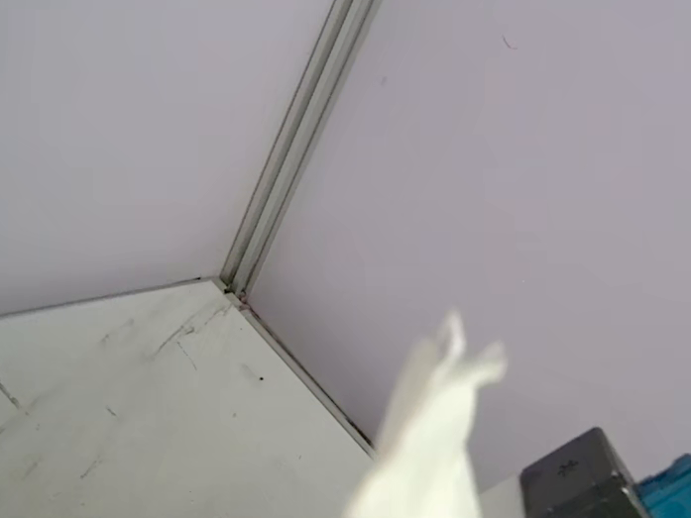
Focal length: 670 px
Input: What's the camera depth reading for the spot at x=594, y=187?
[A] 23.1 inches
[B] 40.3 inches
Output: A
Input: What's the camera depth reading for the spot at x=85, y=222?
[A] 65.3 inches
[B] 25.7 inches
[C] 16.1 inches
[D] 40.9 inches
Output: B
Input: What's the camera depth reading for the spot at x=295, y=119?
[A] 62.6 inches
[B] 30.0 inches
[C] 14.4 inches
Output: B
Input: What's the camera depth reading for the spot at x=169, y=182?
[A] 27.5 inches
[B] 40.4 inches
Output: A
Input: What's the camera depth reading for the spot at x=333, y=360?
[A] 67.8 inches
[B] 31.1 inches
Output: B
Input: What's the camera depth reading for the spot at x=454, y=162?
[A] 41.3 inches
[B] 64.8 inches
[C] 26.4 inches
[D] 101.5 inches
Output: C
Input: what depth is the spot at x=530, y=122 at
[A] 24.4 inches
[B] 12.0 inches
Output: A
